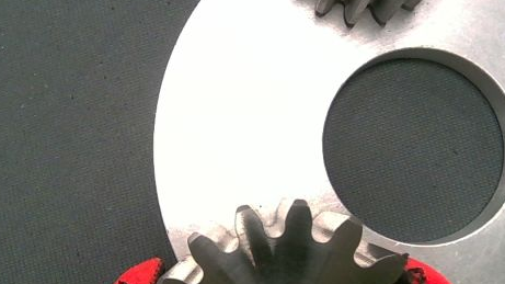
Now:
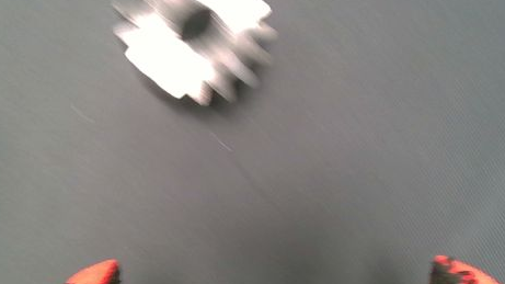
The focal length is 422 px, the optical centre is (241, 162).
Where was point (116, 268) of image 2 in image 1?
on the gripper
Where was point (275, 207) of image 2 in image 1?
out of view
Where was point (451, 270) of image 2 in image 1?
on the gripper
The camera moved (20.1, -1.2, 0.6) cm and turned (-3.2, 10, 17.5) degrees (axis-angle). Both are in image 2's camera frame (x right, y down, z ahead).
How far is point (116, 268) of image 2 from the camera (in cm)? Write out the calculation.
In image 1: it moves with the camera, so can't triangulate
Depth by eye ~ 9.8 cm
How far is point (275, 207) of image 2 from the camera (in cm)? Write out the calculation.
In image 1: out of view, so can't triangulate
Depth by eye ~ 14.4 cm
